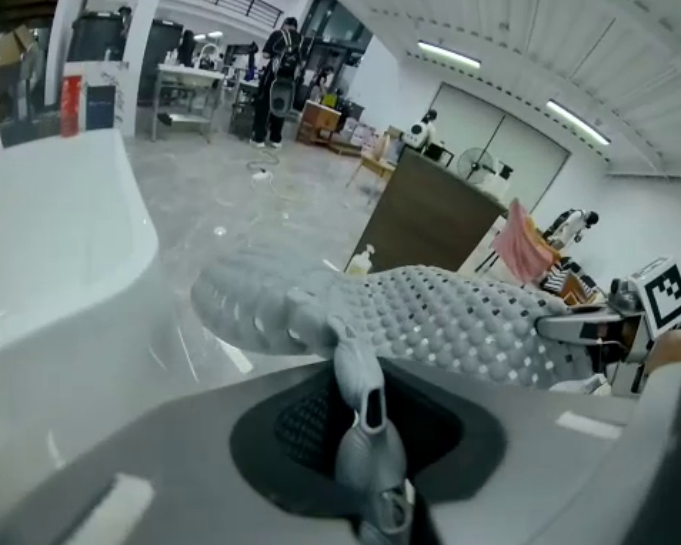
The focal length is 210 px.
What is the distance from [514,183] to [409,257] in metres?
4.639

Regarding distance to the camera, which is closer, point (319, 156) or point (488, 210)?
point (488, 210)

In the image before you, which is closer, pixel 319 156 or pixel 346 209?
pixel 346 209

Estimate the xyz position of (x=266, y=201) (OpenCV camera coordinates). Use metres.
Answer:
(-0.576, -0.534, 1.567)

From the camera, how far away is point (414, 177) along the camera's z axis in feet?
2.595

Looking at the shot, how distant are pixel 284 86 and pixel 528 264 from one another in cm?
331.1

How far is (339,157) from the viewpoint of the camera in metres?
3.715

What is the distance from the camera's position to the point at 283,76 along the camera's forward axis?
1921mm

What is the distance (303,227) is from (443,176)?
1.002 meters

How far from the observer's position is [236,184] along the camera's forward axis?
1.594m

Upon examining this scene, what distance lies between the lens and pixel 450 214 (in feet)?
2.522

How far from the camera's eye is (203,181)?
4.791 ft

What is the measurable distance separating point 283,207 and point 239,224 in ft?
1.433

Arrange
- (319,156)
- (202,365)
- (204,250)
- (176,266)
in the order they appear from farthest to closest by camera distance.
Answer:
(319,156) → (204,250) → (176,266) → (202,365)

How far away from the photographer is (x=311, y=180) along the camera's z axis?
226.4cm

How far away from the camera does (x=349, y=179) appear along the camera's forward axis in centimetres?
283.9

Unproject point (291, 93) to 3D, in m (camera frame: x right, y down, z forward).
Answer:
(-0.635, -2.145, 2.087)

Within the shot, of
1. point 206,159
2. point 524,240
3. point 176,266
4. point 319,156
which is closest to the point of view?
point 176,266

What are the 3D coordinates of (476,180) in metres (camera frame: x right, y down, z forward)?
(2.851, -1.927, 3.764)

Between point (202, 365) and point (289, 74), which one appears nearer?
point (202, 365)

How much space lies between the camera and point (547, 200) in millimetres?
3289

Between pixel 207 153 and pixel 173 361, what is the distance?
2155 millimetres

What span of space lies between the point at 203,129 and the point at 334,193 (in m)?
2.053
